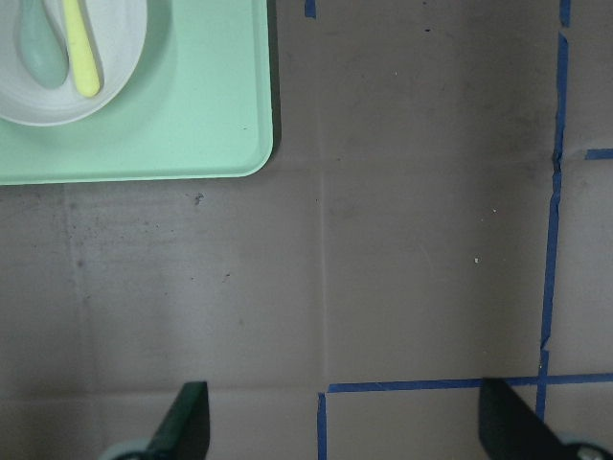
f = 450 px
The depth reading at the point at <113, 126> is 0.427m.
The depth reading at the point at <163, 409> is 0.487m.
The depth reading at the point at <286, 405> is 0.489m.
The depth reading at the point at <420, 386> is 0.487m.
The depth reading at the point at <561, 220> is 0.452m.
